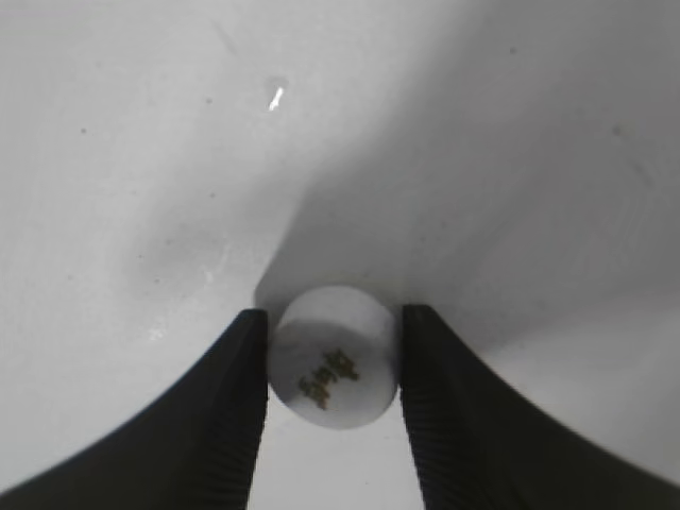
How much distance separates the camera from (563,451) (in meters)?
0.067

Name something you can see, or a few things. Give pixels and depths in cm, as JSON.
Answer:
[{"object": "small white cap", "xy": [335, 370], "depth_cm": 10.6}]

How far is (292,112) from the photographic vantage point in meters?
0.107

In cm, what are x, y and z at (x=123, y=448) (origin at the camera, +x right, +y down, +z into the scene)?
(-2.8, 2.8, 6.8)

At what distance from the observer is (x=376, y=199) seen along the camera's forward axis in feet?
0.363

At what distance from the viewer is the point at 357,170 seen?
10.9 centimetres

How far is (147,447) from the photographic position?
6.8 cm

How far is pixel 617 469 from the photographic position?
62 millimetres

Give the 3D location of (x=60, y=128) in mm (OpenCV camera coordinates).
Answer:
(-62, -24, 116)

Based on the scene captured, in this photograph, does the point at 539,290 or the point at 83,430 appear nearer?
the point at 539,290

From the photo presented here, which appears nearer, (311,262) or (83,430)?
(311,262)

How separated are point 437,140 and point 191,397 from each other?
65mm

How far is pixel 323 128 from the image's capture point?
0.351 ft

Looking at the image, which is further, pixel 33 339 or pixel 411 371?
pixel 33 339

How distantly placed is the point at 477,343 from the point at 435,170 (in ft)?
0.138

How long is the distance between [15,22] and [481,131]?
0.322 ft

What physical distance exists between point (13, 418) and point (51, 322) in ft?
0.124

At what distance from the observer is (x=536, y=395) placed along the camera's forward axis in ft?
0.400
